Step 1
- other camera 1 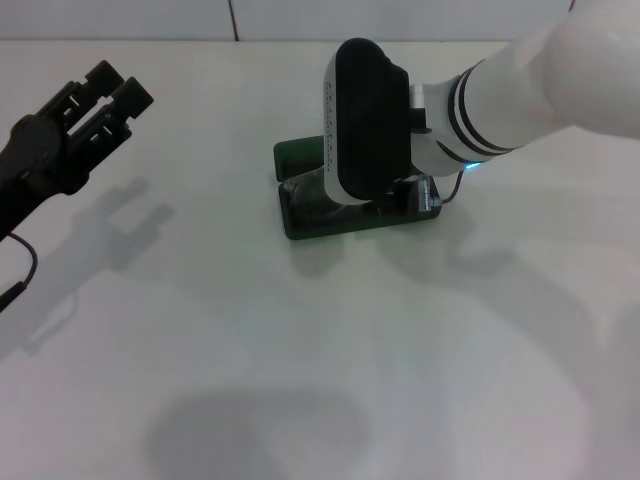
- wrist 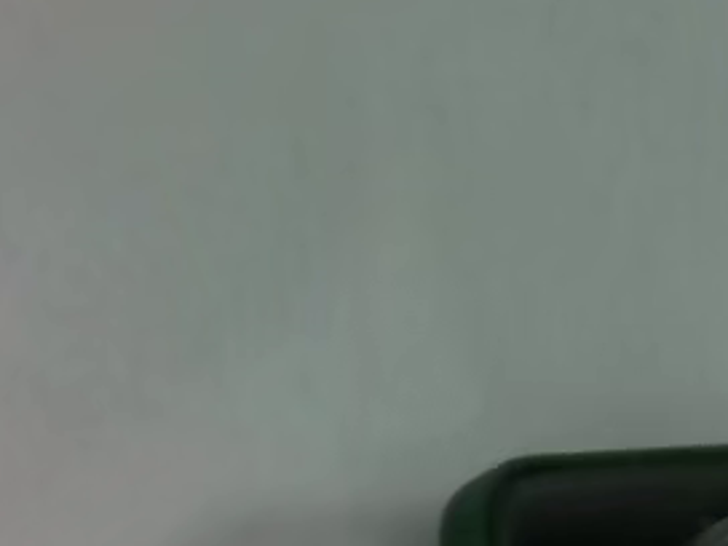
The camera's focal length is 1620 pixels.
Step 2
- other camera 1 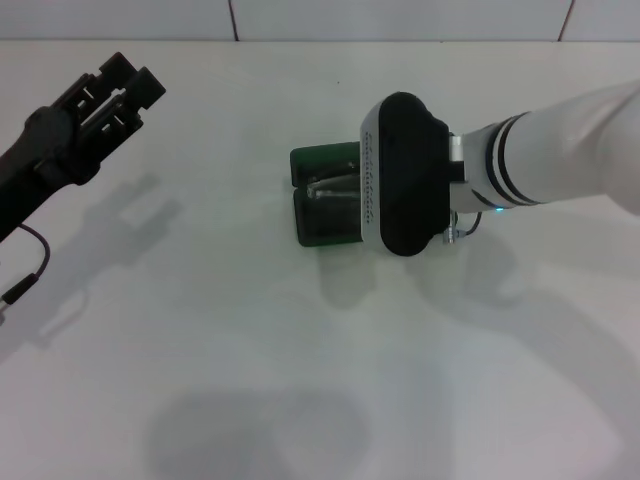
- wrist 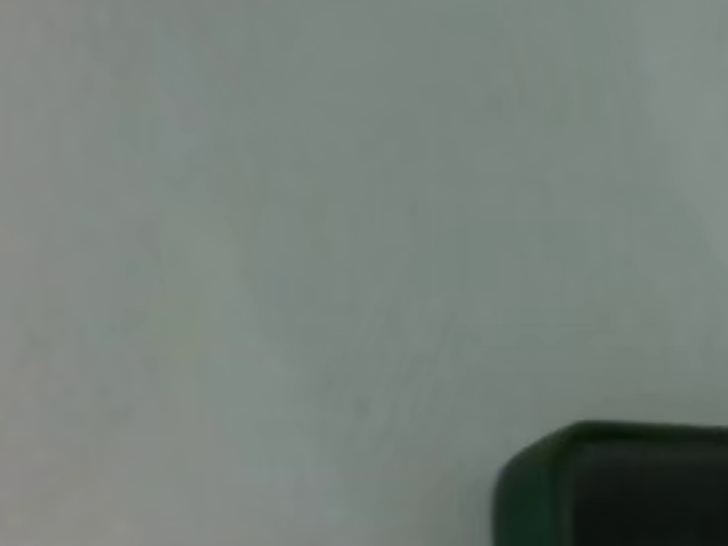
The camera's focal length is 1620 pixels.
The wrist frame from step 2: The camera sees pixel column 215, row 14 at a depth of 24.8cm.
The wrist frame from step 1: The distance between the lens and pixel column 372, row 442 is 25.0cm.
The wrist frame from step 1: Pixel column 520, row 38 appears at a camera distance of 28.5cm.
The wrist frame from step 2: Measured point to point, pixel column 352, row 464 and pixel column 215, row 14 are 7.1cm apart.
